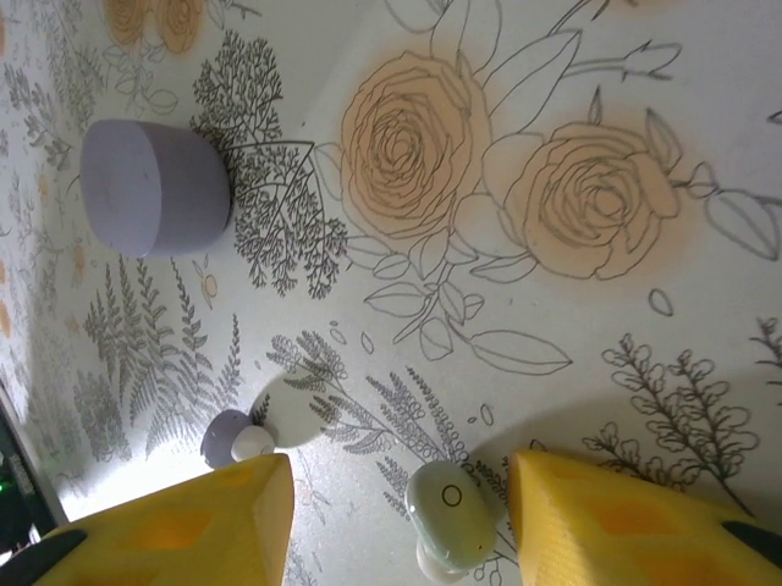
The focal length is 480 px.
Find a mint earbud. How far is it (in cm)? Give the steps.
Position in the image: (451, 513)
Edge pixels: (414, 528), (489, 513)
Apparent size = sqrt((489 - 414)^2 + (528 - 513)^2) = 76 px
Real size: about 1.6 cm
Depth = focal length * real size / apparent size = 480 * 1.6 / 76 = 10.1 cm
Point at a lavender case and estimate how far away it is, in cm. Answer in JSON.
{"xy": [157, 188], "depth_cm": 12.6}
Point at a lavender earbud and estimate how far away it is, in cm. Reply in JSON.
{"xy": [231, 438], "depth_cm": 14.4}
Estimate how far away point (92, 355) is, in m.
0.25
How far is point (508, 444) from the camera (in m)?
0.10
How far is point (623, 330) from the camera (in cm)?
8.0
